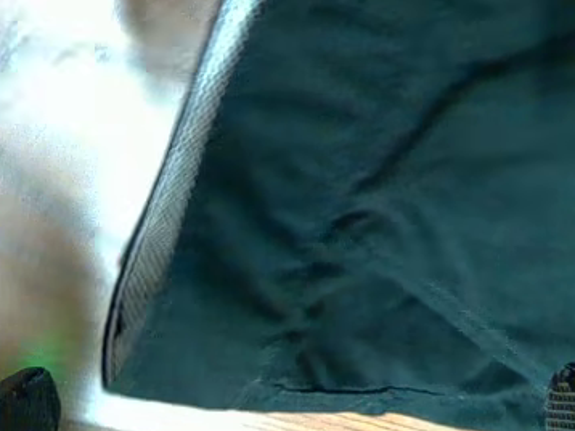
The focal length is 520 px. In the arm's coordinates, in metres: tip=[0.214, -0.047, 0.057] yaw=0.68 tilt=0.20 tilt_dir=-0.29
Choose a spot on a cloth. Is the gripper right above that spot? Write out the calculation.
Cloth: at (501, 200)
Going straight down, the gripper lands at: (277, 206)
Gap right in the picture ≈ 0.068 m
Gap up in the picture ≈ -0.006 m
Picture right, in the arm's axes = (cos(yaw), sin(yaw)) = (cos(0.68), sin(0.68)) = (0.778, 0.629)
Picture up, in the arm's axes = (-sin(yaw), cos(yaw)) = (-0.629, 0.778)
Move = gap right * picture right + gap up * picture up = 0.068 * (0.778, 0.629) + (-0.006) * (-0.629, 0.778) = (0.057, 0.038) m
Target = tip + move = (0.214, -0.047) + (0.057, 0.038) = (0.271, -0.009) m
Distance to move = sqrt(0.057^2 + 0.038^2) = 0.069 m
Lined up (within 0.02 m)? 0.069 >= 0.02, so no
